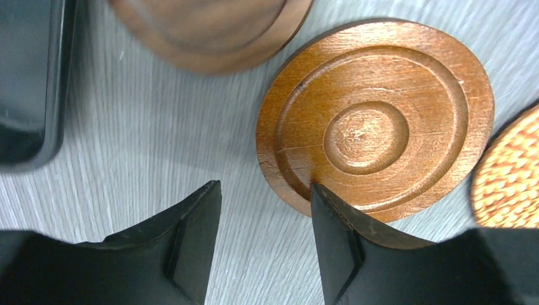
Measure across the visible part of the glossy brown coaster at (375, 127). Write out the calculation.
True size ≈ 10.8 cm
Opposite edges: (261, 110), (491, 129)
Size in the image = √((491 − 261)² + (129 − 110)²) = 231 px
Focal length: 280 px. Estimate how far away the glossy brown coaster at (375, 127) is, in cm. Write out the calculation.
Depth = focal length × true size / size in the image = 280 × 10.8 / 231 = 13.1 cm
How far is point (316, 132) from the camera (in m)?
0.14
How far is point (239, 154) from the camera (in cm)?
15.3
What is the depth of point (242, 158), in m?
0.15
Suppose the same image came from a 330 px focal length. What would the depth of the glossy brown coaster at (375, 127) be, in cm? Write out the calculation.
Depth = focal length × true size / size in the image = 330 × 10.8 / 231 = 15.4 cm
